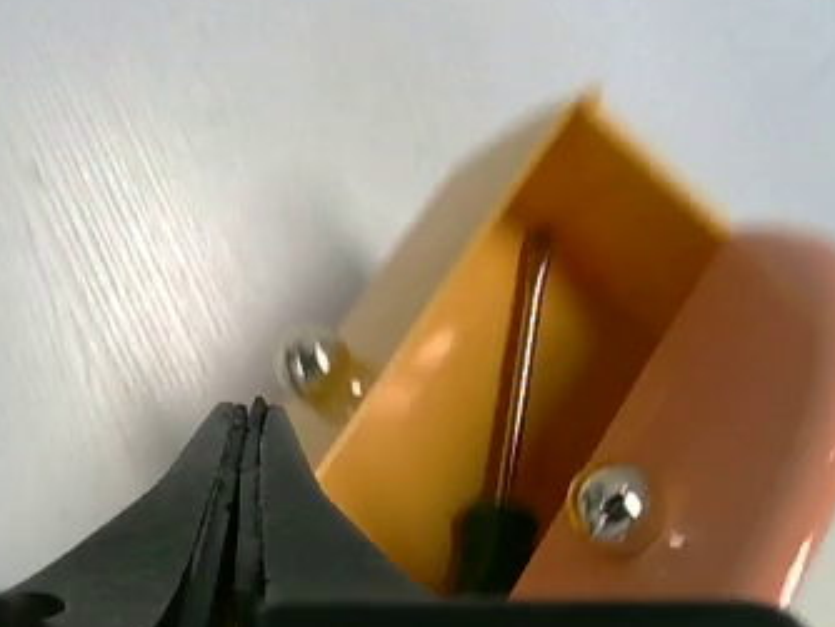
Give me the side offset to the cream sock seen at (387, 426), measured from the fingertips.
No cream sock in view, so I can't say.

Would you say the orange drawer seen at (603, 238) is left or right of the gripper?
Right.

